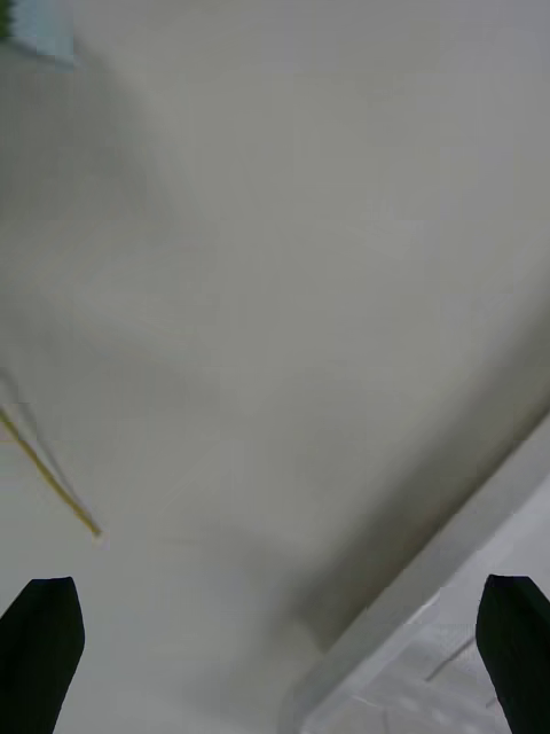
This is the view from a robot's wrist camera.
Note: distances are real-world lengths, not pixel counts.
point [65, 574] / point [20, 282] distance	16 cm
point [356, 129] depth estimate	16 cm
camera range to point [517, 408]	20 cm
point [370, 68] to point [356, 129] straight line	2 cm
farther from camera (point [435, 272] vs point [65, 574])	point [65, 574]
point [370, 68]/point [276, 582] farther from lens	point [276, 582]
point [20, 282] distance from viewpoint	18 cm
